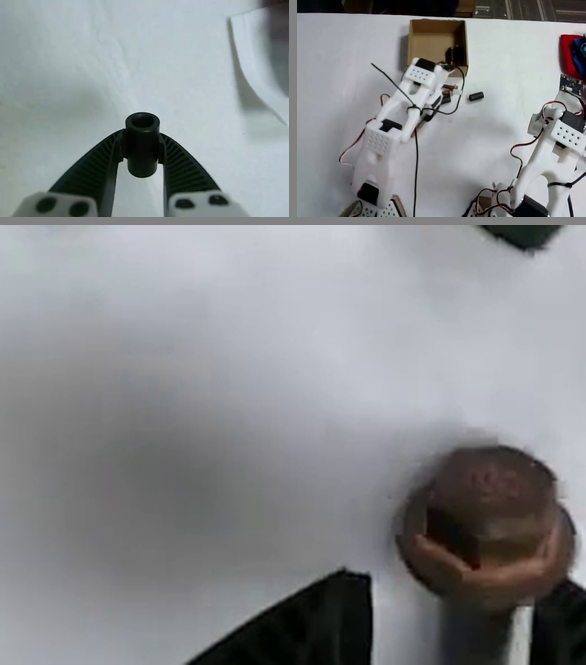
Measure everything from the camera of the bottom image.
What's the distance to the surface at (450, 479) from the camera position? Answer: 11.9 centimetres, roughly.
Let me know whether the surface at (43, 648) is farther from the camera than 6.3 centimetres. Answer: yep
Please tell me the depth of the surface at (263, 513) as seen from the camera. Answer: About 13.2 centimetres from the camera.
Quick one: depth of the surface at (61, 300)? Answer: Looks like 11.7 centimetres.
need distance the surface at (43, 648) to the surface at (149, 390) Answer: I get 4.7 centimetres.
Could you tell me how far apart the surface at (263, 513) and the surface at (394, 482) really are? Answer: Around 1.8 centimetres, point to point.
